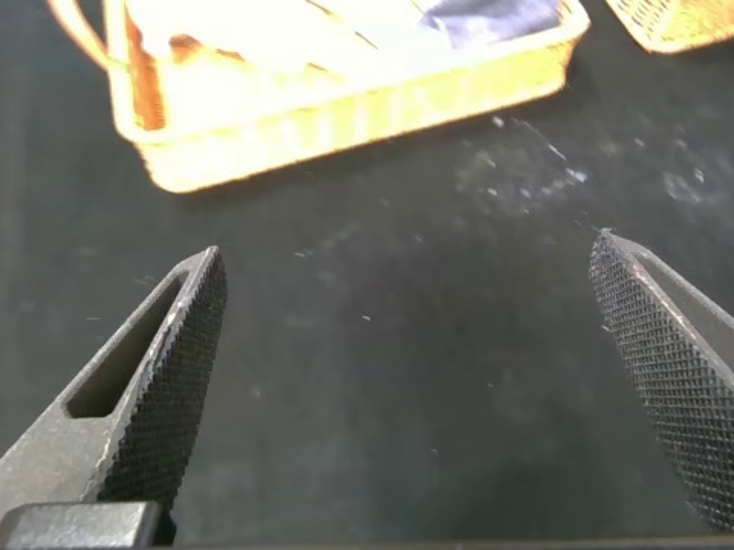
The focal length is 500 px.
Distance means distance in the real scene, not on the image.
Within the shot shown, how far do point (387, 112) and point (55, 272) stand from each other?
0.310 meters

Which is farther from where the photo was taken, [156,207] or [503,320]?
[156,207]

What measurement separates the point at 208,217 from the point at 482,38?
0.927 ft

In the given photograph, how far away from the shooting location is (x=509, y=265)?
15.42 inches

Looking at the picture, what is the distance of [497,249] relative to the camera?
15.69 inches

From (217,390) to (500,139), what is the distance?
0.322m

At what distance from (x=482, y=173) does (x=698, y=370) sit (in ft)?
1.207

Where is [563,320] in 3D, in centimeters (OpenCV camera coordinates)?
(14.7, 3.4, 36.8)

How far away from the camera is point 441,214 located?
41.6 cm

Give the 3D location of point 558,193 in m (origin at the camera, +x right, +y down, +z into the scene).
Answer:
(0.164, -0.070, 0.420)

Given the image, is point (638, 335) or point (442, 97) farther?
point (442, 97)

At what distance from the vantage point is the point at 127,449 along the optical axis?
0.074 metres

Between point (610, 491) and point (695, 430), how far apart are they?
273 millimetres

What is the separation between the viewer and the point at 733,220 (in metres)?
0.400

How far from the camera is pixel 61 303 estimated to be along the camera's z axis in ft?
1.298

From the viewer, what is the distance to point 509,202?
0.418m

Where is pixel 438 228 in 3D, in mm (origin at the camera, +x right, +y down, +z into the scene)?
(59, -39, 410)

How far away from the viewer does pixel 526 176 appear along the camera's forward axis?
42.9cm

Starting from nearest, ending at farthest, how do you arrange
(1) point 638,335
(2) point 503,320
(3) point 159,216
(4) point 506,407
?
(1) point 638,335, (4) point 506,407, (2) point 503,320, (3) point 159,216

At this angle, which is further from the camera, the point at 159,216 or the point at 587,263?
the point at 159,216

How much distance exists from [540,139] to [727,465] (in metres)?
0.412

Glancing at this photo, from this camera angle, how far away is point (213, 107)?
18.74 inches

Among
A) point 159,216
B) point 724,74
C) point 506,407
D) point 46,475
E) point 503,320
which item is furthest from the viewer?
point 724,74
